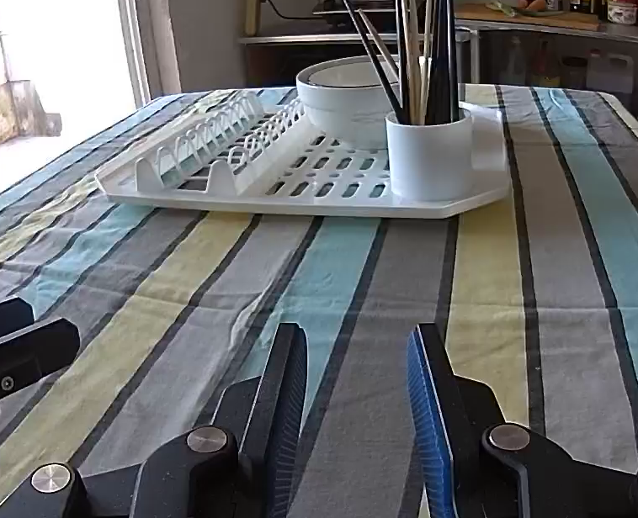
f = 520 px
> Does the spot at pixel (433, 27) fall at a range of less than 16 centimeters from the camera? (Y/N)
N
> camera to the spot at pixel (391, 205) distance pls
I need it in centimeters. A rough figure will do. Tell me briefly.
38 centimeters from the camera.
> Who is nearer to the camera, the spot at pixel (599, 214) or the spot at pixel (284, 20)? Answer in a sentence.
It's the spot at pixel (599, 214).
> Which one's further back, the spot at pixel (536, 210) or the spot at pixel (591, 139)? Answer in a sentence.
The farther one is the spot at pixel (591, 139).
